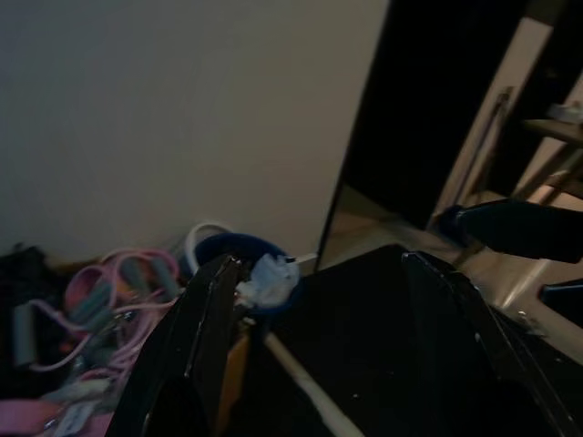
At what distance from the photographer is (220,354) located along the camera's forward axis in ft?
0.296

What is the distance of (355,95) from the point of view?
1.004m

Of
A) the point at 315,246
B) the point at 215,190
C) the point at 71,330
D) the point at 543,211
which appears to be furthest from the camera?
the point at 315,246

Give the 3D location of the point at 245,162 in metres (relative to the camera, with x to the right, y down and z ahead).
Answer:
(-0.117, -0.131, 0.888)

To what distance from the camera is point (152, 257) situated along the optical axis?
2.471 ft

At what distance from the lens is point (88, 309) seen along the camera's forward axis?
23.11 inches

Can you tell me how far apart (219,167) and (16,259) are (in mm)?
420

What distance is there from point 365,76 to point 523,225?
900mm

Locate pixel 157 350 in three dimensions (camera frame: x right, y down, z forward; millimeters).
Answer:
(-27, 26, 71)

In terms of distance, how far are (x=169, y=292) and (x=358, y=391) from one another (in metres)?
0.514

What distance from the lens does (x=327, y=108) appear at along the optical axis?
963mm

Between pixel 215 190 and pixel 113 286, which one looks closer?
pixel 113 286

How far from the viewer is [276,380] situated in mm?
868

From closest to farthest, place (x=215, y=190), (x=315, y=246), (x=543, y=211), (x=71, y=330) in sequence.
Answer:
(x=543, y=211) < (x=71, y=330) < (x=215, y=190) < (x=315, y=246)

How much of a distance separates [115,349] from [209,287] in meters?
0.539

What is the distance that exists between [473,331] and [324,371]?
909mm

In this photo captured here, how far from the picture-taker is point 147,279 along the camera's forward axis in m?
0.709

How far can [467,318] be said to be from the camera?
0.251 feet

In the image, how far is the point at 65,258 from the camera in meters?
0.728

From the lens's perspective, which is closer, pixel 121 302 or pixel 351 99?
pixel 121 302

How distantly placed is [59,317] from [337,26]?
0.811 meters

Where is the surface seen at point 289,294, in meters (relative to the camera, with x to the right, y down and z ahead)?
(-0.013, 0.183, 0.877)

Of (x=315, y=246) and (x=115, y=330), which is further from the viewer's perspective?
(x=315, y=246)
